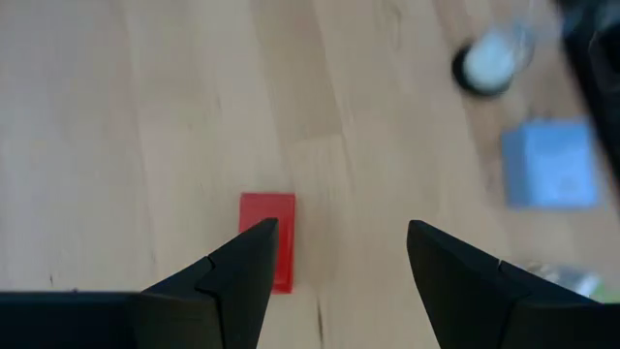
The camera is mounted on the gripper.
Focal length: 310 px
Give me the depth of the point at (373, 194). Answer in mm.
220 mm from the camera.
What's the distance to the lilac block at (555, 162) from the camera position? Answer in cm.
I'd say 20.3 cm.
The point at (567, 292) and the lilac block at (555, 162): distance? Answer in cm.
It's about 18.2 cm.
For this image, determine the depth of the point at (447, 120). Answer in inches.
The camera is 9.1 in from the point at (447, 120).
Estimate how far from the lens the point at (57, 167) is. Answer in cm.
Close to 21.4 cm.
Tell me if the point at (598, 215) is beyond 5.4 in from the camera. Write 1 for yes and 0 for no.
1
